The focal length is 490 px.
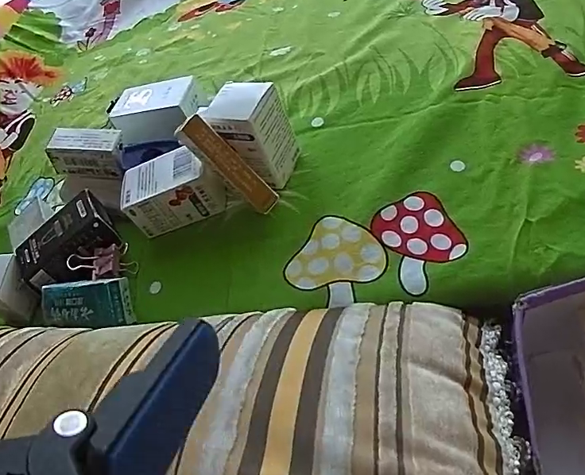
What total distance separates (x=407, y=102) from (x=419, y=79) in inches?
1.22

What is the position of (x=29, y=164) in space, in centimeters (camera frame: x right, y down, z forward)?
(-30.7, -7.1, 49.9)

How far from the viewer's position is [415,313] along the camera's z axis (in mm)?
252

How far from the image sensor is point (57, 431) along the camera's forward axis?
77 mm

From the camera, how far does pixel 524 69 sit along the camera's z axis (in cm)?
34.9

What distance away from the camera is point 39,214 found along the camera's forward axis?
0.379 m

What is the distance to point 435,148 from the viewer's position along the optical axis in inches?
13.01

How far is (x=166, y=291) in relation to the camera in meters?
0.339

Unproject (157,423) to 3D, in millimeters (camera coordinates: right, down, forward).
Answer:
(-28, 37, 90)

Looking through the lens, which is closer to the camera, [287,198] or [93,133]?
[287,198]

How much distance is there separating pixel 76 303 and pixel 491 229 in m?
0.279

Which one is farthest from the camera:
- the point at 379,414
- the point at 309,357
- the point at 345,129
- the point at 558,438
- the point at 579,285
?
the point at 345,129

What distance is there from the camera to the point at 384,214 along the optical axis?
314mm

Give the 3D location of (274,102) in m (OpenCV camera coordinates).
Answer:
(-0.014, -0.090, 0.323)

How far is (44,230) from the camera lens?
0.358 metres

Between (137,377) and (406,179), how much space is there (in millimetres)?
263

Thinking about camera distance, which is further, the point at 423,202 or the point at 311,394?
the point at 423,202

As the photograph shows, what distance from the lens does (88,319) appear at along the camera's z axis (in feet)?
1.027

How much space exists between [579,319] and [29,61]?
72.8cm

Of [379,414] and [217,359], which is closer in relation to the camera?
[217,359]

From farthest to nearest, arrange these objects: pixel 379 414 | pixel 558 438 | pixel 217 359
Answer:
pixel 558 438 > pixel 379 414 > pixel 217 359

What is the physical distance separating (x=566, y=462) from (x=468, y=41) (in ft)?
1.159

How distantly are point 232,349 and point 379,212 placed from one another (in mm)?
141
